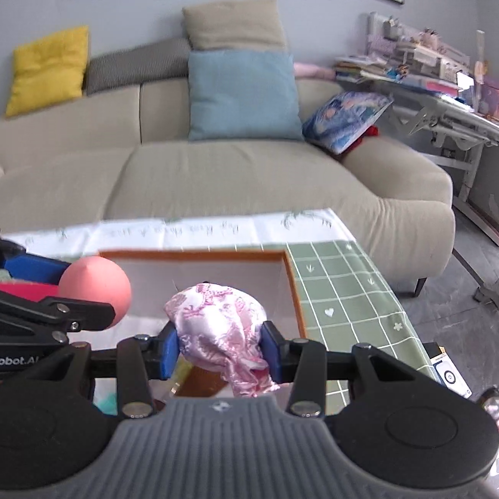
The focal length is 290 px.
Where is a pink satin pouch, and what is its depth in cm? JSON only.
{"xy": [217, 321], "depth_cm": 11.8}
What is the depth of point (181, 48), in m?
0.994
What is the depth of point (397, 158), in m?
0.743
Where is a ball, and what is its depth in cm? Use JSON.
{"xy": [93, 278], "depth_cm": 16.3}
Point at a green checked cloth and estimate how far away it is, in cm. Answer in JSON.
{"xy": [349, 305], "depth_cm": 38.2}
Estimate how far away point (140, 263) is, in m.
0.309
